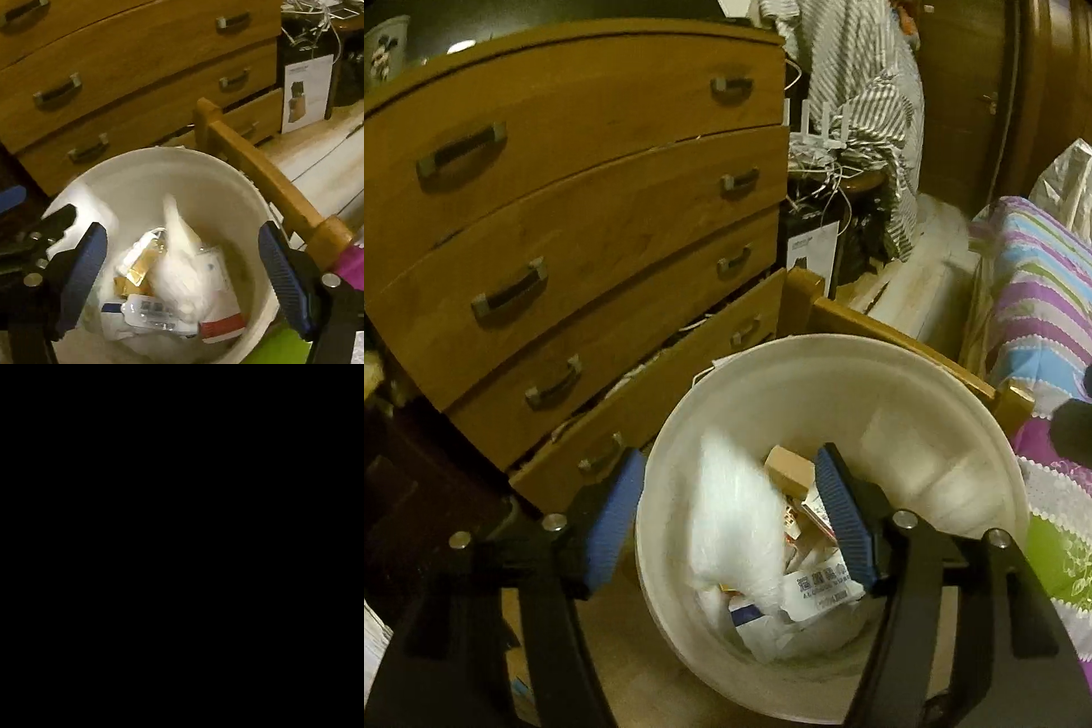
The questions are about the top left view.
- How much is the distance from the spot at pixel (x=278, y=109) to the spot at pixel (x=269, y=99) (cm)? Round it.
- 7 cm
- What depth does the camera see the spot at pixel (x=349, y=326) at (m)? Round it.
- 0.06 m
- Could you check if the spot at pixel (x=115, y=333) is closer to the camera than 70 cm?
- yes
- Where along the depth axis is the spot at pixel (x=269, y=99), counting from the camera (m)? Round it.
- 0.82 m
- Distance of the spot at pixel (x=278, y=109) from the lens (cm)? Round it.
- 87 cm
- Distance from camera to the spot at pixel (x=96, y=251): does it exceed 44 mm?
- yes
